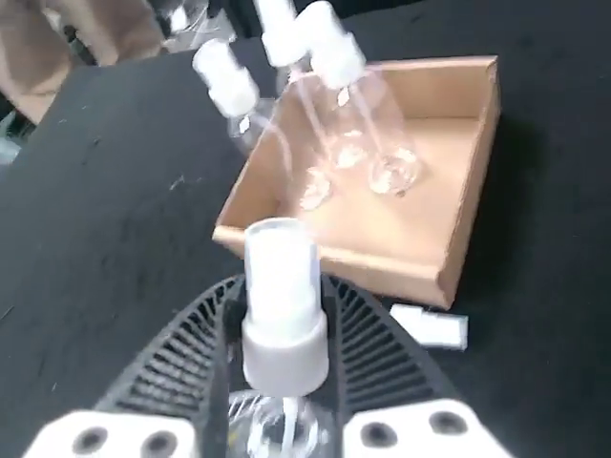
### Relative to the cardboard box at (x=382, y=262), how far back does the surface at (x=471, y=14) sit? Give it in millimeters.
approx. 120 millimeters

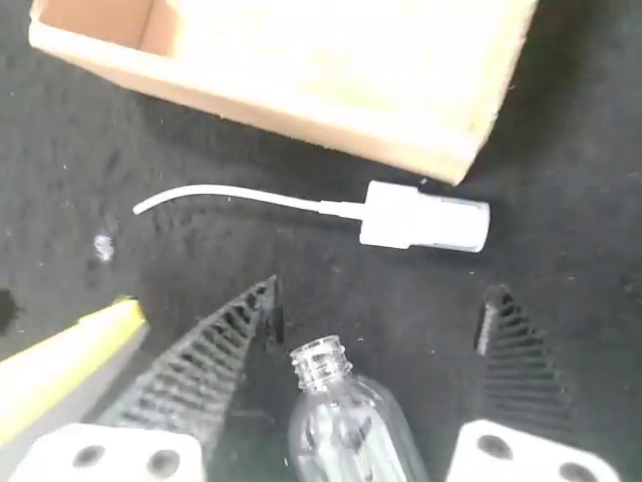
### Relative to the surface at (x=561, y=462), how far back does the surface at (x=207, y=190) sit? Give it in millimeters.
approx. 120 millimeters

